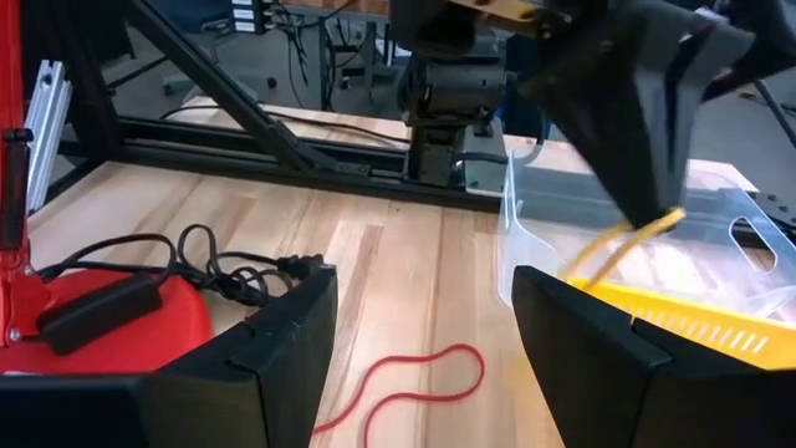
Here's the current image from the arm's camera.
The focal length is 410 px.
Input: How much further along its pointing direction must the tool tip go to reach the level of the yellow basket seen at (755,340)?
Output: The yellow basket lies ahead of the gripper tips, along the gripper axis, by 12.0 cm.
Input: Should the arm shift up or down, in the image from its camera, to be aimed at the yellow basket?
Output: In my own camera frame, to point at the yellow basket I have to go down.
Input: Where does the yellow basket sit, left or right, with respect to the gripper?
Output: To reach the yellow basket, the hand has to go right.
